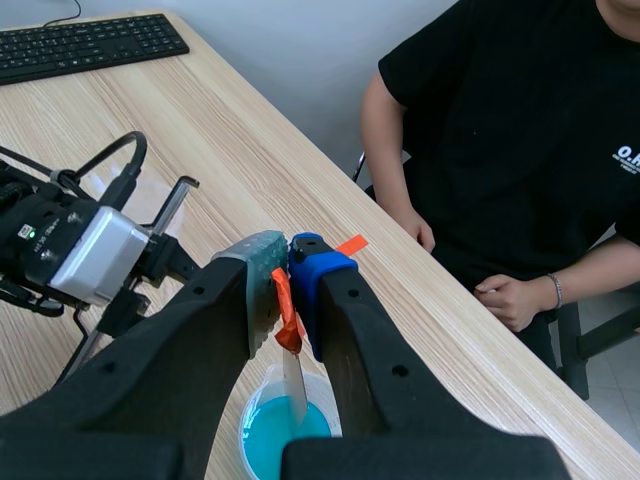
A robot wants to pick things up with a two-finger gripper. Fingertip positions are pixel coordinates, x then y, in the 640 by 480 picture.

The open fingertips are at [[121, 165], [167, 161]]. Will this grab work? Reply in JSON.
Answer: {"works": true}

